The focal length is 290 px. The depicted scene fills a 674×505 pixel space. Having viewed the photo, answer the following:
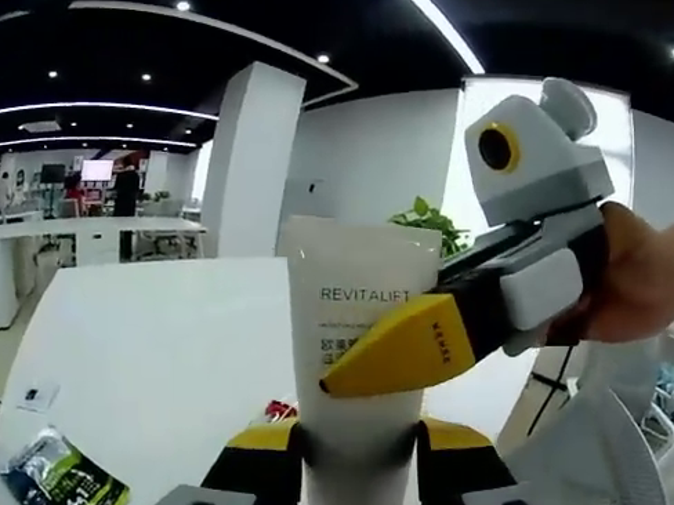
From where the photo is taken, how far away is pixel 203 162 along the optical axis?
17.754ft

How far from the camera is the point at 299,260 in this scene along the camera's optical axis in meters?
0.09

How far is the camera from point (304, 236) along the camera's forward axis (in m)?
0.09

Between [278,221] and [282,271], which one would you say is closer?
[282,271]

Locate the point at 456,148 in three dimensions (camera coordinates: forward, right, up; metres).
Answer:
(2.543, 1.130, 1.041)

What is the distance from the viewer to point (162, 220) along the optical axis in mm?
2797

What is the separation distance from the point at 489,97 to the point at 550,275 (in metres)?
3.07

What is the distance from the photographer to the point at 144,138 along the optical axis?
4966mm

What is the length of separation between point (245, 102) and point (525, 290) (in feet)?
10.02

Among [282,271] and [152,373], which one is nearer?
[152,373]

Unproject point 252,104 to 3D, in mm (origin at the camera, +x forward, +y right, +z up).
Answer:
(2590, -863, 1510)

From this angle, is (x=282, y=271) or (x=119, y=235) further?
(x=119, y=235)

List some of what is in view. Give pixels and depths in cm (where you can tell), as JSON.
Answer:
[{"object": "white tube", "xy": [354, 422], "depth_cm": 8.2}, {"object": "dark printed sachet", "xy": [65, 490]}, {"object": "white worktop", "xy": [163, 352], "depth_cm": 40.5}]

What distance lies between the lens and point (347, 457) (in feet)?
0.27

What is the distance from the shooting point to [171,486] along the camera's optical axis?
0.567ft

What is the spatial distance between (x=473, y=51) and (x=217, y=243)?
9.495 feet

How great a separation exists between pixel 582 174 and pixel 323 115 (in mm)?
4036

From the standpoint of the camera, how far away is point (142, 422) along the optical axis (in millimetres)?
243
